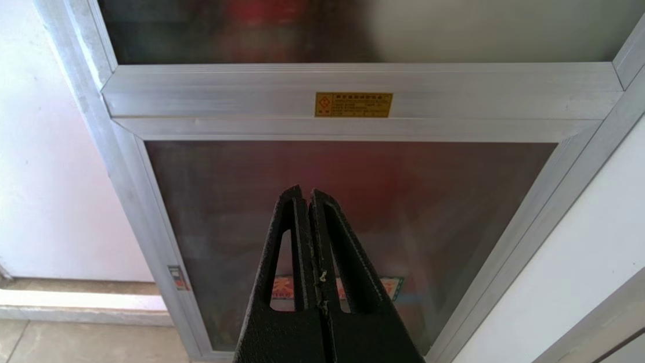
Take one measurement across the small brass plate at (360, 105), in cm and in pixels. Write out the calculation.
True size ≈ 8.8 cm
Edges: (314, 105), (391, 105)
Apparent size = 391 - 314 = 77 px
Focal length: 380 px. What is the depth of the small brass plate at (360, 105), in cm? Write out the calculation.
Distance = focal length × true size / apparent size = 380 × 8.8 / 77 = 43.4 cm
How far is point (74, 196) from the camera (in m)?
0.936
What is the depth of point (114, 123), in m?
0.481
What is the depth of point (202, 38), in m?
0.395
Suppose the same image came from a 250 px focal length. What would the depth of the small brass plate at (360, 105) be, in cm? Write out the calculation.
Distance = focal length × true size / apparent size = 250 × 8.8 / 77 = 28.6 cm
